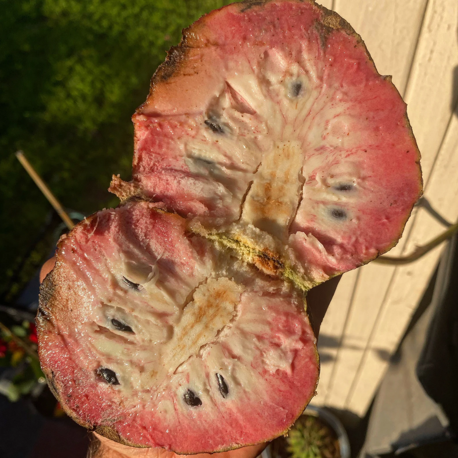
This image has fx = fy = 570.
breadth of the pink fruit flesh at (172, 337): 105 mm
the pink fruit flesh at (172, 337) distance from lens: 211 mm
